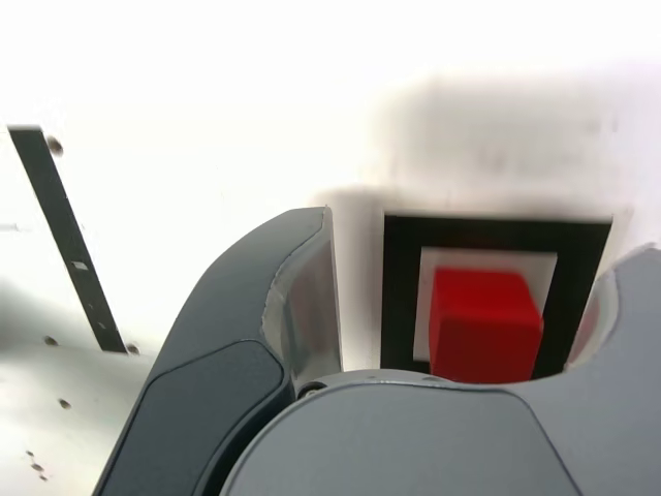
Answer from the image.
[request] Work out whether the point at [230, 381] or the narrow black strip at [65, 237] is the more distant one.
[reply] The more distant is the narrow black strip at [65, 237].
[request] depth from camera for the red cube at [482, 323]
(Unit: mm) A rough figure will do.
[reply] Roughly 162 millimeters.
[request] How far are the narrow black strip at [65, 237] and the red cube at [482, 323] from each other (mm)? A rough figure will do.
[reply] The distance is about 228 millimeters.
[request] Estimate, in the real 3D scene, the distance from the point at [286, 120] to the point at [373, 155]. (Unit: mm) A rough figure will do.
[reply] Around 41 millimeters.
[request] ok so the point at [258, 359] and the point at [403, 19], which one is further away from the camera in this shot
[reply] The point at [403, 19].
